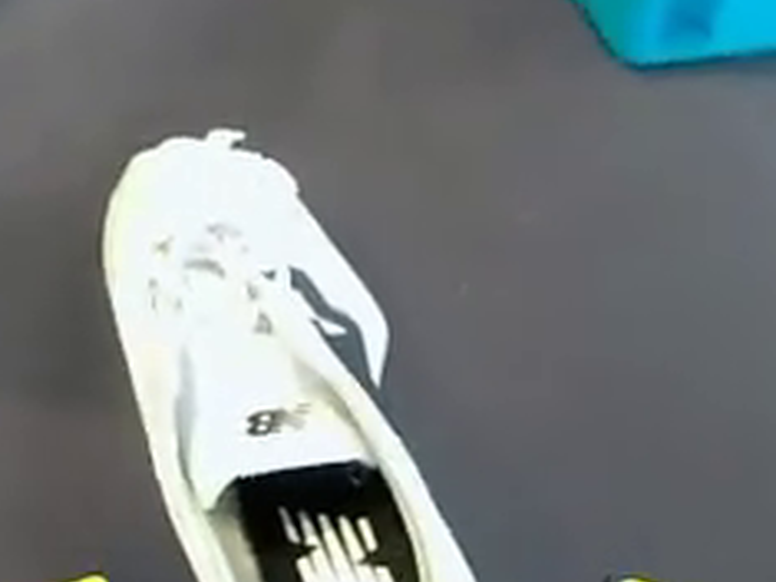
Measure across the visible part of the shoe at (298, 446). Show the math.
Physical span: about 7.1 cm
Edges: (164, 496), (384, 415)
Span in the image = sqrt((384 - 164)^2 + (496 - 415)^2) = 234 px
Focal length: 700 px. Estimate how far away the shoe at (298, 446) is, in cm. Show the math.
Depth = focal length * physical span / span in the image = 700 * 7.1 / 234 = 21.2 cm
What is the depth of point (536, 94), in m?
0.382
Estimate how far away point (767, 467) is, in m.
0.270
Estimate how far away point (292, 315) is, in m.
0.230
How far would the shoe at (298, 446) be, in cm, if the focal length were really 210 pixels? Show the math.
Depth = focal length * physical span / span in the image = 210 * 7.1 / 234 = 6.4 cm
